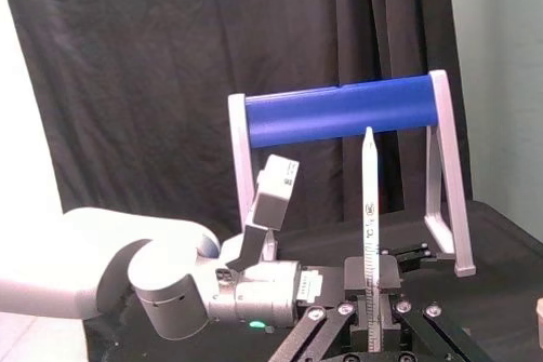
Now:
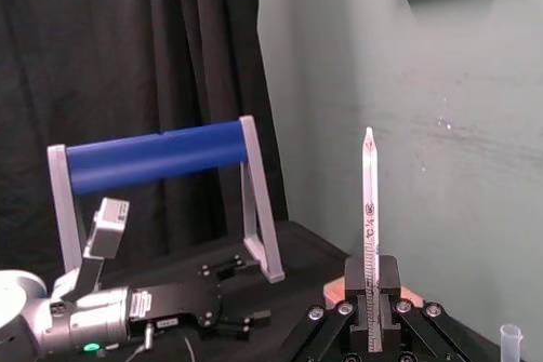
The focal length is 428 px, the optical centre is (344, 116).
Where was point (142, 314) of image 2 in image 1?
[310, 299]
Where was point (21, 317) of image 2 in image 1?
[190, 276]
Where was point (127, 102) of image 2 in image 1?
[309, 60]
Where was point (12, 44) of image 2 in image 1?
[215, 5]
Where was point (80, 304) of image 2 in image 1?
[247, 274]
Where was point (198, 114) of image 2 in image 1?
[378, 72]
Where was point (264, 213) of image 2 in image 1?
[454, 190]
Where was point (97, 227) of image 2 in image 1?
[260, 191]
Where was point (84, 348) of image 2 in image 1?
[250, 324]
